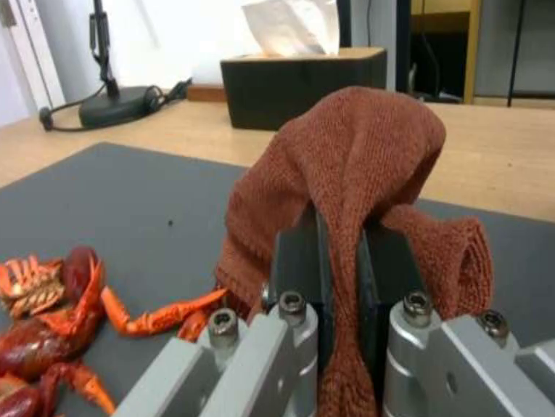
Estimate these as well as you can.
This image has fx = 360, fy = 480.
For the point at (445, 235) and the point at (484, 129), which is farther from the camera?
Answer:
The point at (484, 129) is further.
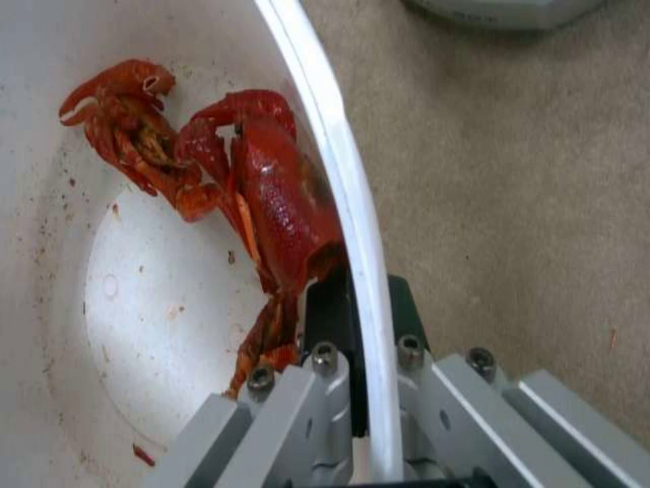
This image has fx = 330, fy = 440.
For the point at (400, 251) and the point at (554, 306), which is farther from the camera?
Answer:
The point at (400, 251) is further.
